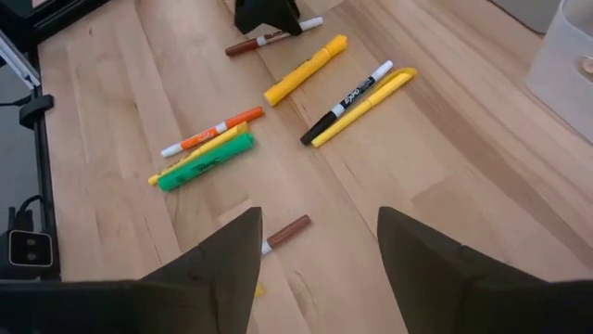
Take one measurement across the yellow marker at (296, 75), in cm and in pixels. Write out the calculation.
Physical span ≈ 12.1 cm
Opposite edges: (267, 100), (345, 37)
Apparent span = √((345 - 267)² + (100 - 37)²) = 100 px
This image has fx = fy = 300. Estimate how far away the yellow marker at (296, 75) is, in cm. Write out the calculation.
Depth = focal length · physical span / apparent span = 300 · 12.1 / 100 = 36.3 cm
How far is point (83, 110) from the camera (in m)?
0.447
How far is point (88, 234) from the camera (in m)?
0.359
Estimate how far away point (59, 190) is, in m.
0.398
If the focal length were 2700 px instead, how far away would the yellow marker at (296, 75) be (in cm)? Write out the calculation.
Depth = focal length · physical span / apparent span = 2700 · 12.1 / 100 = 326.7 cm
